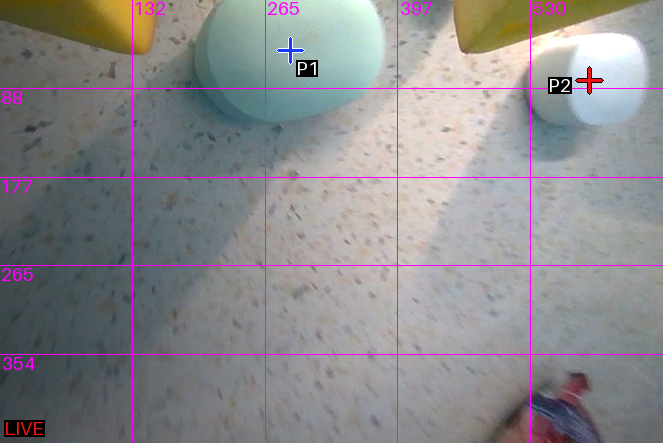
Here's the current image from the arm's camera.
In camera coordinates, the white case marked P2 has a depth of 20 centimeters.
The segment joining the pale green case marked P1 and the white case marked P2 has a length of 14 centimeters.
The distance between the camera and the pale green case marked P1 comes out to 13 centimeters.
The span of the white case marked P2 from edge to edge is 4 centimeters.
